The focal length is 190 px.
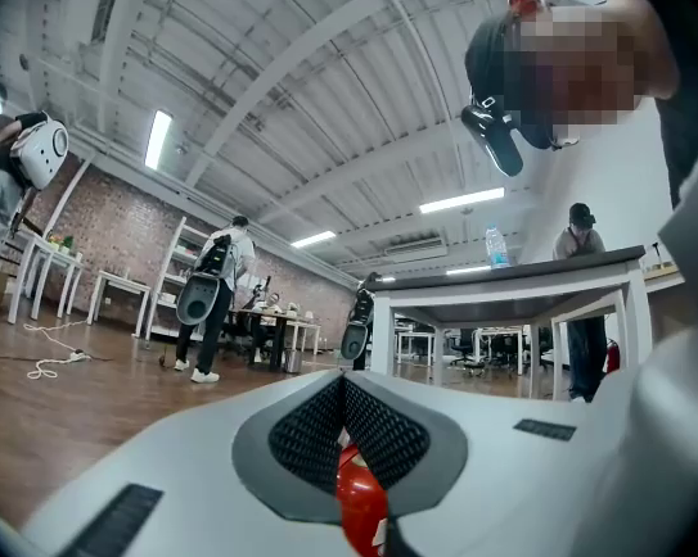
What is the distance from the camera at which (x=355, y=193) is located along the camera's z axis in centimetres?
334.0

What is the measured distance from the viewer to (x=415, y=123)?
1.935m

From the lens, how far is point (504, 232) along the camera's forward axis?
392.0cm

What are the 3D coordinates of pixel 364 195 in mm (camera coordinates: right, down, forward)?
(288, -1527, 3381)

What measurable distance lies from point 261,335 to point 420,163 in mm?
3716

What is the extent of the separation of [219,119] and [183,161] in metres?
1.257

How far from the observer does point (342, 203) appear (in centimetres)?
363.9

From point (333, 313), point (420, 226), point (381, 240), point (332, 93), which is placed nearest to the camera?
point (332, 93)

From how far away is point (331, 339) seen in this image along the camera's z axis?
19.594 feet

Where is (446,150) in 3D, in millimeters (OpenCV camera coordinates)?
(1369, -1766, 2228)

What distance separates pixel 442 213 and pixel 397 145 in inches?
70.57

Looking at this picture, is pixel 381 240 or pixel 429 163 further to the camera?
pixel 381 240

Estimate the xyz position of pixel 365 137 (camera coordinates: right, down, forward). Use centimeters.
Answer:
(23.0, -186.8, 221.7)

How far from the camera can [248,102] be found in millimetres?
1450

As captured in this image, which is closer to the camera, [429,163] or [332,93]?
[332,93]

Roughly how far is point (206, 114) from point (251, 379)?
3.375 meters

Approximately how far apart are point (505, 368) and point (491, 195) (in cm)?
320.7

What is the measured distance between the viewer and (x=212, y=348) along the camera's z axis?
1.434 meters

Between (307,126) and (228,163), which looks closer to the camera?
(307,126)

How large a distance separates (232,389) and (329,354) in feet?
12.584

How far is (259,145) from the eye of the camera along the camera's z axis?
2.342 meters

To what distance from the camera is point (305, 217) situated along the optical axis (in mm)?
4200

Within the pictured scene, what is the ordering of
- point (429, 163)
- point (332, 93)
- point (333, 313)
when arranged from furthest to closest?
point (333, 313), point (429, 163), point (332, 93)
